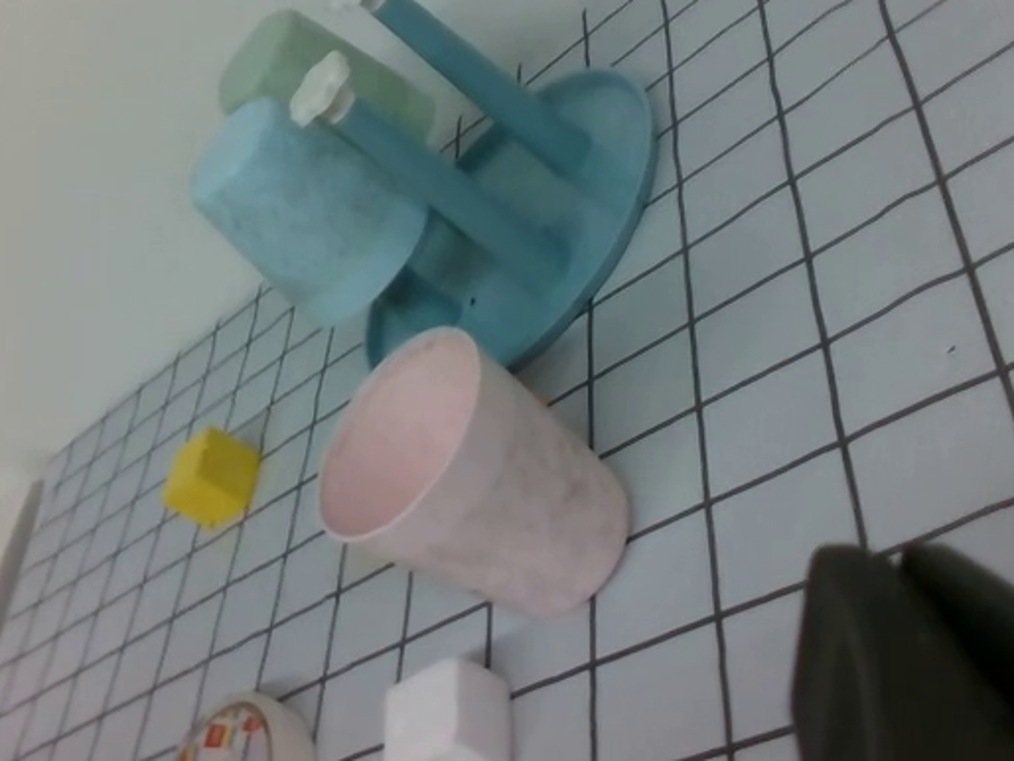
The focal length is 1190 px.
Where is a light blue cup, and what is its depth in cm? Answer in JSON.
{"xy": [318, 217], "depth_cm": 50.7}
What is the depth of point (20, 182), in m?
0.80
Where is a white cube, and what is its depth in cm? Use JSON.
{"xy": [448, 712], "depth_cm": 38.6}
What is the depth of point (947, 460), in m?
0.33
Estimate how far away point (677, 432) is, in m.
0.42
